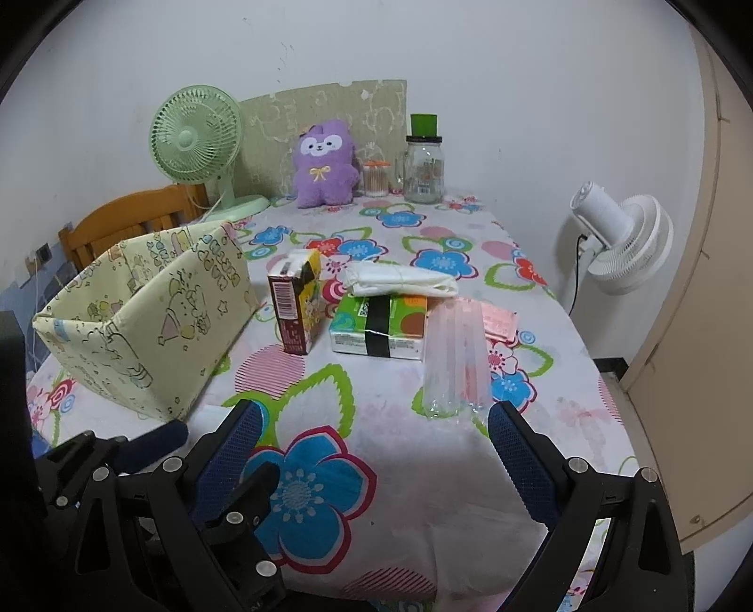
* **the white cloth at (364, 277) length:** 90 mm.
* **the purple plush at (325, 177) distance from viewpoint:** 521 mm.
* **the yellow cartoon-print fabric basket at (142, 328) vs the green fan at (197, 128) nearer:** The yellow cartoon-print fabric basket.
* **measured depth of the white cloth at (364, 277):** 220 mm.
